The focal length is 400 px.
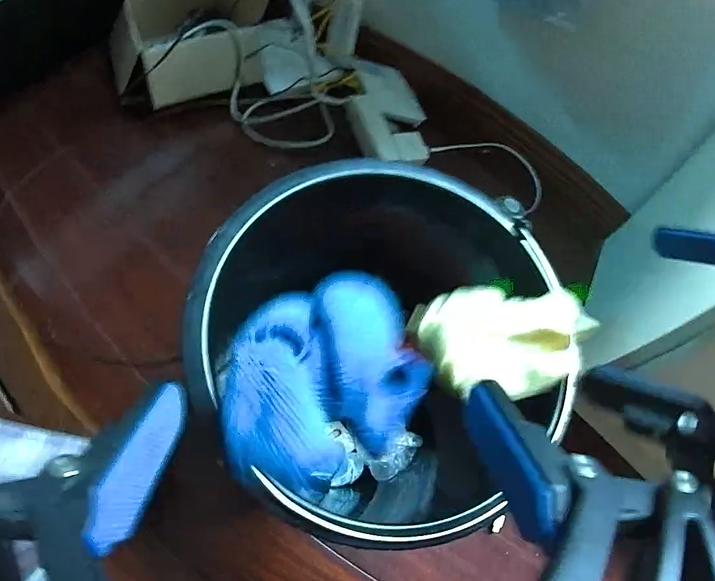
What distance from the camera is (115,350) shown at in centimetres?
39.5

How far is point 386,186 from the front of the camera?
27.7cm

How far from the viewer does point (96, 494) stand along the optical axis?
5.9 cm

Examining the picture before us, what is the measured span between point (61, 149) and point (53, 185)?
0.080 metres

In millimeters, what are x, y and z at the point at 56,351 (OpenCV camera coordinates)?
(-354, 77, 372)

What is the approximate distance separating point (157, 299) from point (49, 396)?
0.610 ft

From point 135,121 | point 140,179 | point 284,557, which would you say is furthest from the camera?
point 135,121

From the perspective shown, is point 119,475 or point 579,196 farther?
point 579,196

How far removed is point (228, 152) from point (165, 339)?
295 mm

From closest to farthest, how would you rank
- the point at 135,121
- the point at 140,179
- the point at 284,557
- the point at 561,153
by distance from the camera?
the point at 284,557 → the point at 140,179 → the point at 135,121 → the point at 561,153

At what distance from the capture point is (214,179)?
1.712 ft

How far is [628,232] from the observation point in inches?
22.29

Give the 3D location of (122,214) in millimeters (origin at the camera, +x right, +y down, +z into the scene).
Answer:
(-317, -102, 468)

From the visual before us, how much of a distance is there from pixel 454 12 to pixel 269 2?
433 millimetres

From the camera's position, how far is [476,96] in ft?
2.101

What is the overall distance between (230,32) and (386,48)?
31.1cm

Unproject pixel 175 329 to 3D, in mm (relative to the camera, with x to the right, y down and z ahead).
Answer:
(-207, 46, 424)

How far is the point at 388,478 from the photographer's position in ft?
1.114

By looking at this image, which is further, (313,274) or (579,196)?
(579,196)

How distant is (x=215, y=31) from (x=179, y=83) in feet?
0.357

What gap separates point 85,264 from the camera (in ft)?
1.396

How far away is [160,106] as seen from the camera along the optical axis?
1.739ft

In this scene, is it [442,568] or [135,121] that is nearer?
[442,568]
